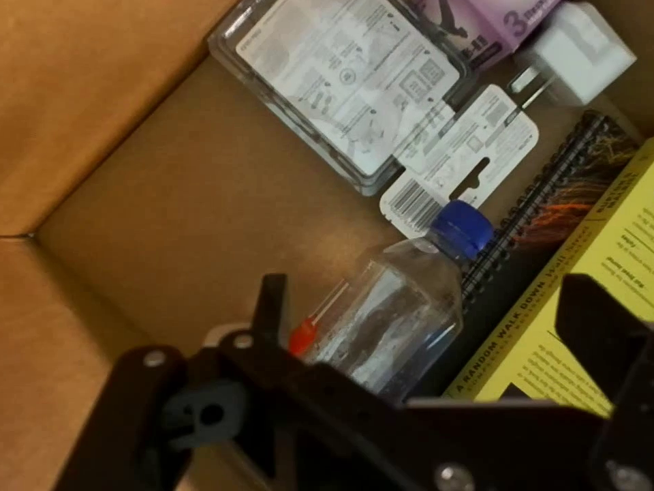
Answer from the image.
Is the blue cap at pixel (462,226) skinnier than 6.5 cm? Answer in JSON.
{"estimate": true}
Which way, left or right, should the blue cap at pixel (462,226) be dragged across the image to reach the white plug? Answer in JSON.
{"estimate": "right"}
Across the image, toward the black spiral notebook, which way does the blue cap at pixel (462,226) need to go? Left or right? Answer in JSON.
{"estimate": "right"}
In the image, is the blue cap at pixel (462,226) up or down from the white plug? Answer in JSON.
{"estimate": "down"}
